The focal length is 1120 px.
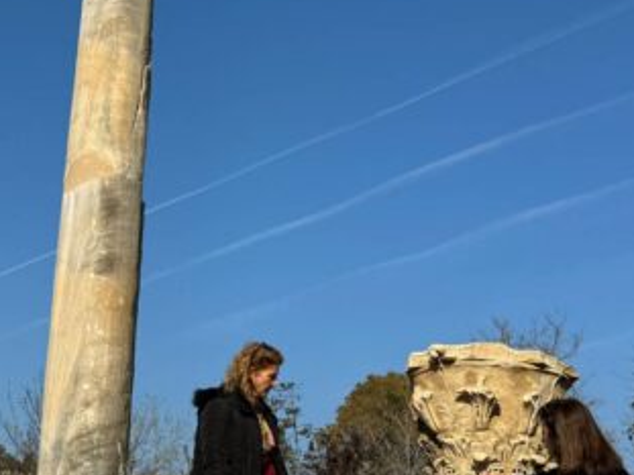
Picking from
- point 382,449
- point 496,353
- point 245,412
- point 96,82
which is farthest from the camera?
point 382,449

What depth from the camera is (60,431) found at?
8.52m

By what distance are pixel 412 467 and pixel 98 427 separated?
87.2ft

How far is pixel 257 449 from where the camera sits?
608 centimetres

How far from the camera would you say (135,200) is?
930cm

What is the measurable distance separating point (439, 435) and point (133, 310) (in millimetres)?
2709

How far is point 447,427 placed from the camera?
7.78 m

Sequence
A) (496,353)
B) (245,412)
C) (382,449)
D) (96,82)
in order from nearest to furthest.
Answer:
(245,412)
(496,353)
(96,82)
(382,449)

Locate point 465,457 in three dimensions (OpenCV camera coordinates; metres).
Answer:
(0.99, 1.47, 7.67)

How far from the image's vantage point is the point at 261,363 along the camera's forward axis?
637cm

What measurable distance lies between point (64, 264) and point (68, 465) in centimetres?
165

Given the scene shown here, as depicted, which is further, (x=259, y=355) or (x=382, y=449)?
(x=382, y=449)

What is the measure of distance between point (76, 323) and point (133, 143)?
165 centimetres

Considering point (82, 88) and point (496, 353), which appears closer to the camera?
point (496, 353)

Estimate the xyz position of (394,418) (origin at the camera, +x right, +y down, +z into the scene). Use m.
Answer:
(2.54, 6.05, 38.01)

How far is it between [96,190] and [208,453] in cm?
366

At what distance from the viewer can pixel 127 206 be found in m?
9.18

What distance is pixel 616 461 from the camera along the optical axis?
18.0 feet

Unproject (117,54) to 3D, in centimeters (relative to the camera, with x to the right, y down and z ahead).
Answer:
(-174, -160, 962)

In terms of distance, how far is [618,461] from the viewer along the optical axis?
5496mm

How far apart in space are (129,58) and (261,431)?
4.54 meters

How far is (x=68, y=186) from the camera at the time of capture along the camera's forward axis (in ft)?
30.5
